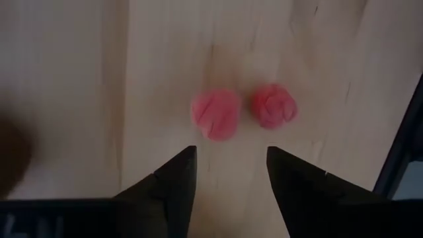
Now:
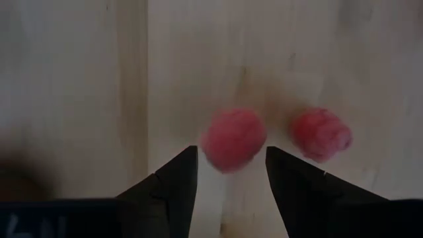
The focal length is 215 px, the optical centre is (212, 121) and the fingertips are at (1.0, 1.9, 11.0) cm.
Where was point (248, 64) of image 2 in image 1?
[217, 43]
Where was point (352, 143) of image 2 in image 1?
[298, 113]
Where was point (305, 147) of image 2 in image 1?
[260, 115]
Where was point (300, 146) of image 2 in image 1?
[257, 115]
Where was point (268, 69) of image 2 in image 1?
[233, 49]
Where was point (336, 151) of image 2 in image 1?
[283, 118]
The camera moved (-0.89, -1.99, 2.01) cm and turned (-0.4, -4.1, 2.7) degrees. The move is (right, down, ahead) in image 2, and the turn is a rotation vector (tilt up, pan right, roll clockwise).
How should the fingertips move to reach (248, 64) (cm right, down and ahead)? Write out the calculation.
Same point in image 1: (217, 43)
Lens distortion: small
Without the rotation = (217, 43) rotated by (0.4, 4.1, -2.7) degrees = (229, 40)
Shift in y = 40 − 64 = -24 px
Pixels from centre = 40 − 121 = -81 px
Depth = (focal length × move down − pixels from centre × move ahead) / shift = (215 × (-1.99) − (-81) × 2.01) / (-24) = (-427.85 − (-162.81)) / (-24) = -265.04 / (-24) = 11.0 cm
Right of the camera = (x − centre x) × depth / focal length = (248 − 212) × 11.0 / 215 = 1.8 cm
Down from the camera = (y − centre y) × depth / focal length = (64 − 121) × 11.0 / 215 = -2.9 cm
From the fingertips = (right, down, depth) − fingertips = (1.8, -2.9, 11.0) − (1.0, 1.9, 11.0) = (0.8, -4.8, 0.0) cm
Would closing now pinch that exact spot? no
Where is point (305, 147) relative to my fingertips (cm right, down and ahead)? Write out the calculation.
Same point in image 1: (260, 115)
Lens distortion: small
Without the rotation = (260, 115) rotated by (0.4, 4.1, -2.7) degrees = (276, 111)
Shift in y = 111 − 147 = -36 px
Pixels from centre = 111 − 121 = -10 px
Depth = (focal length × move down − pixels from centre × move ahead) / shift = (215 × (-1.99) − (-10) × 2.01) / (-36) = (-427.85 − (-20.1)) / (-36) = -407.75 / (-36) = 11.3 cm
Right of the camera = (x − centre x) × depth / focal length = (305 − 212) × 11.3 / 215 = 4.9 cm
Down from the camera = (y − centre y) × depth / focal length = (147 − 121) × 11.3 / 215 = 1.4 cm
From the fingertips = (right, down, depth) − fingertips = (4.9, 1.4, 11.3) − (1.0, 1.9, 11.0) = (3.9, -0.5, 0.3) cm
Would closing now pinch that exact spot? maybe
